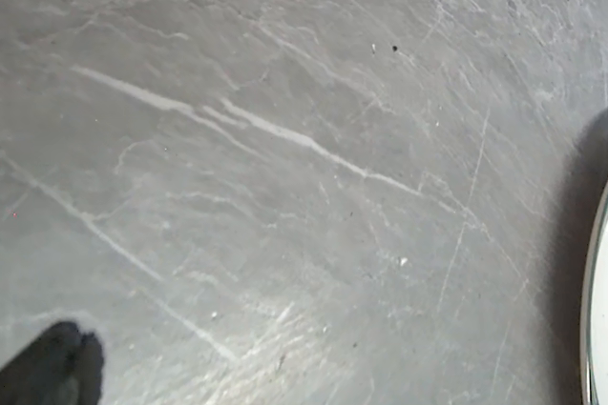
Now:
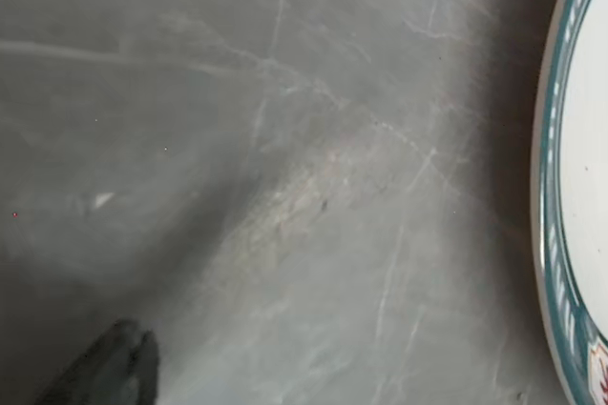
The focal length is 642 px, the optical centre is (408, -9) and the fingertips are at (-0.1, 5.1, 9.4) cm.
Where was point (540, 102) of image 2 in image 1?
[588, 262]
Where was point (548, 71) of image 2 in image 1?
[593, 244]
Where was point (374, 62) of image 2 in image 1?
[506, 220]
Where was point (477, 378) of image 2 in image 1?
out of view
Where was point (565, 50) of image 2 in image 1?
[601, 233]
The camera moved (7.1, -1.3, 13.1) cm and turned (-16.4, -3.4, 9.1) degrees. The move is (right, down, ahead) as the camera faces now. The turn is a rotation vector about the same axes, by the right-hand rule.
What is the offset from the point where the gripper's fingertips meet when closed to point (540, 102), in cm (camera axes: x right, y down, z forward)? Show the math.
Same point in image 1: (588, 262)
Lens distortion: small
Corrected for the turn = (588, 262) rotated by (16.4, 3.4, -9.1) degrees = (641, 35)
Shift in x = 641 - 540 = 101 px
Pixels from centre = 641 - 408 = 233 px
Depth = (focal length * move right - pixels from centre * move ahead) / shift = (642 * 7.1 - 233 * 13.1) / 101 = (4558.2 - 3052.3) / 101 = 1505.9 / 101 = 14.9 cm
Right of the camera ≈ 3.1 cm
Down from the camera ≈ 2.4 cm
From the fingertips = (right, down, depth) - fingertips = (3.1, 2.4, 14.9) - (-0.1, 5.1, 9.4) = (3.2, -2.7, 5.5) cm
Would closing now pinch that exact spot? no
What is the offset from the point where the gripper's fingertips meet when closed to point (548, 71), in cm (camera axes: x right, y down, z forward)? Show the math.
Same point in image 1: (593, 244)
Lens distortion: small
Corrected for the turn = (593, 244) rotated by (16.4, 3.4, -9.1) degrees = (645, 19)
Shift in x = 645 - 548 = 97 px
Pixels from centre = 645 - 408 = 237 px
Depth = (focal length * move right - pixels from centre * move ahead) / shift = (642 * 7.1 - 237 * 13.1) / 97 = (4558.2 - 3104.7) / 97 = 1453.5 / 97 = 15.0 cm
Right of the camera = (x - centre x) * depth / focal length = (548 - 408) * 15.0 / 642 = 3.3 cm
Down from the camera = (y - centre y) * depth / focal length = (71 - (-9)) * 15.0 / 642 = 1.9 cm
From the fingertips = (right, down, depth) - fingertips = (3.3, 1.9, 15.0) - (-0.1, 5.1, 9.4) = (3.4, -3.2, 5.6) cm
Would closing now pinch that exact spot? no
